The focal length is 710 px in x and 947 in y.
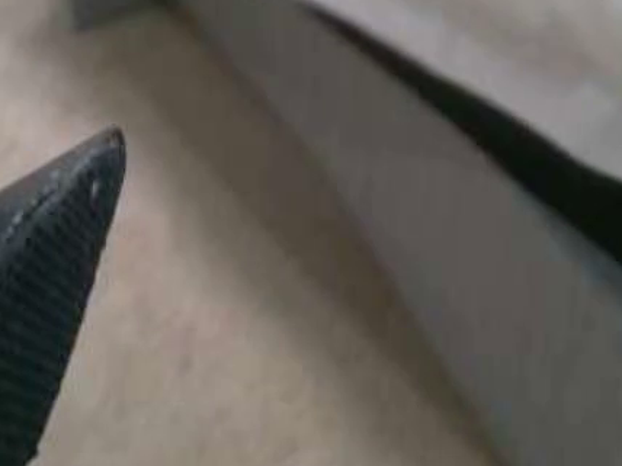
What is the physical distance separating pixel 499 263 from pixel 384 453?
5.77 inches

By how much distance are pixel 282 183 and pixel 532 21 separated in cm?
42.3

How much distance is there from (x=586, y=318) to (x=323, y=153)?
0.319 meters

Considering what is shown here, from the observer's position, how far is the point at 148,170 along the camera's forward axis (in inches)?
29.20

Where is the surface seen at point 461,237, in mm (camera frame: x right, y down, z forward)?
(115, 1, 540)

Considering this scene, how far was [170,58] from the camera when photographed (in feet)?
2.952

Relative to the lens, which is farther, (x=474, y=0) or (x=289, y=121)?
(x=289, y=121)

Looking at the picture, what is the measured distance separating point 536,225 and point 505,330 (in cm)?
7.7

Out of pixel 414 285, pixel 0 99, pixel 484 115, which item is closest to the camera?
pixel 484 115

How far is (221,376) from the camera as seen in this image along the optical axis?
23.48 inches

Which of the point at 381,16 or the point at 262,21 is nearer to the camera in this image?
the point at 381,16

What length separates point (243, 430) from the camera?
1.872ft

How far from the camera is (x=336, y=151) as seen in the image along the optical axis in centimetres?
68.1

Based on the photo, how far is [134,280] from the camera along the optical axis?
64.9cm

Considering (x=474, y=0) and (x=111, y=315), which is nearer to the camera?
(x=474, y=0)

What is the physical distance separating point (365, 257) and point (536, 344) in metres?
0.230

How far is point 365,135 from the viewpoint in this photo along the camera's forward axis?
63.1 cm

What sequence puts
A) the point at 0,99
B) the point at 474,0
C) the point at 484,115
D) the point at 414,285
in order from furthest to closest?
the point at 0,99 > the point at 414,285 > the point at 484,115 > the point at 474,0

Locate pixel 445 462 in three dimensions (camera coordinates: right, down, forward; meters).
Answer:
(0.106, 0.132, 0.566)

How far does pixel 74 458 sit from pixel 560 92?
15.38 inches

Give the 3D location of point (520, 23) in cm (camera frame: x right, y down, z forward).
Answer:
(11.1, -8.3, 36.3)

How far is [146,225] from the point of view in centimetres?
69.0

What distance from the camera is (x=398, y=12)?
0.449 meters
